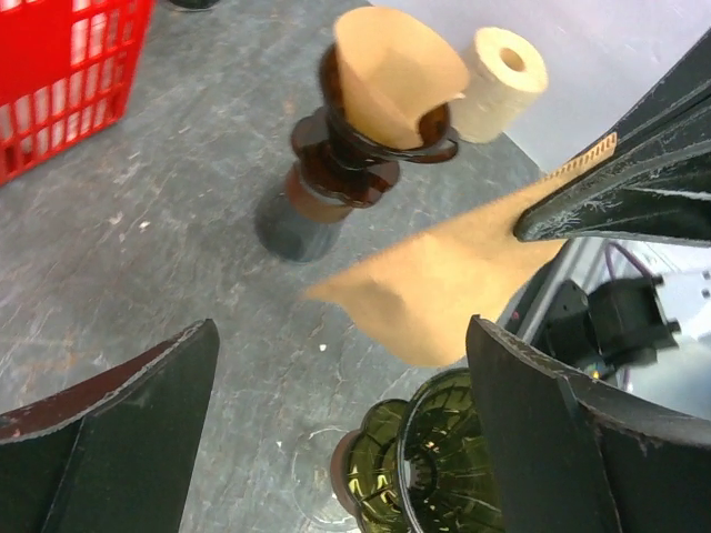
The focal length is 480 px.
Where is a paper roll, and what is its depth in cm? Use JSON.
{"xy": [501, 56], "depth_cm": 62.5}
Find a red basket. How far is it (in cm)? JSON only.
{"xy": [1, 77], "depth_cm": 30.1}
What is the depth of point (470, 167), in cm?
66.4
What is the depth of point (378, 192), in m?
0.40
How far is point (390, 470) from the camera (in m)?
0.24
